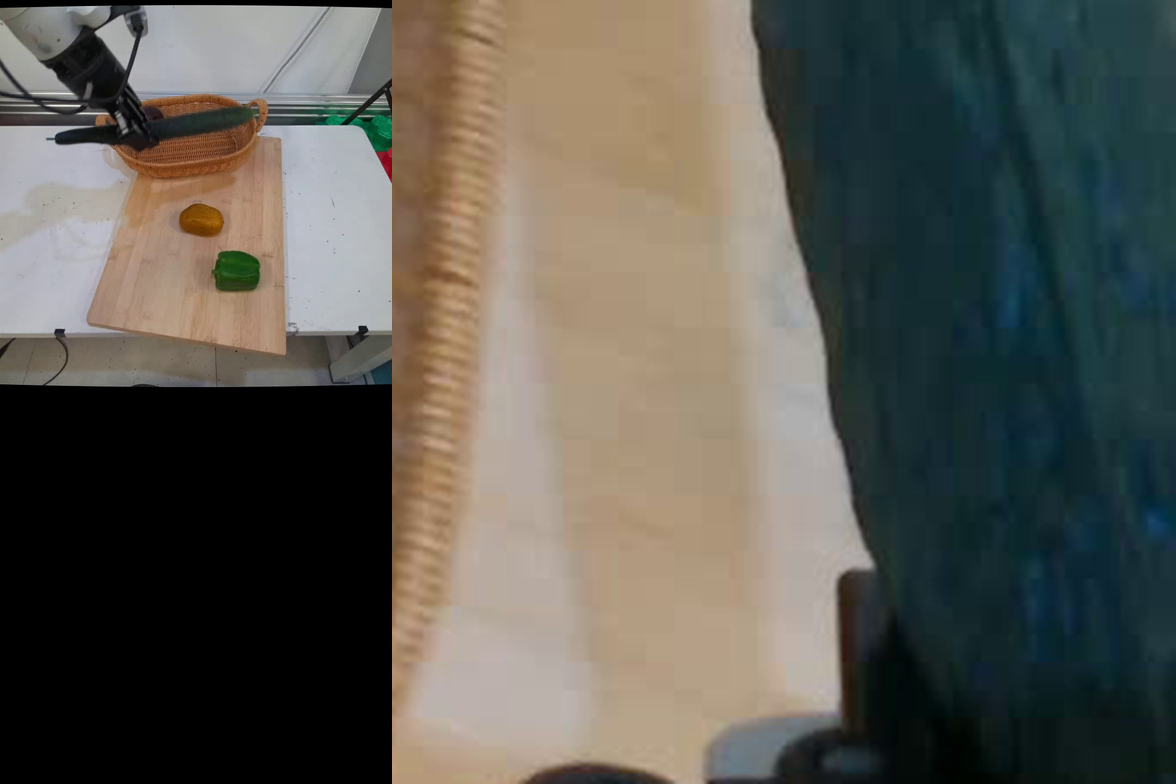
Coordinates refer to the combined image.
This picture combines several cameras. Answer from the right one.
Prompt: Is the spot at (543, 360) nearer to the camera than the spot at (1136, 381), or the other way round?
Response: spot at (1136, 381)

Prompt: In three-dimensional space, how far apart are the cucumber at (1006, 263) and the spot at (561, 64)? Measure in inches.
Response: 12.2

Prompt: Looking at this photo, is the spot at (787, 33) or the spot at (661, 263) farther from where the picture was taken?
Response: spot at (661, 263)

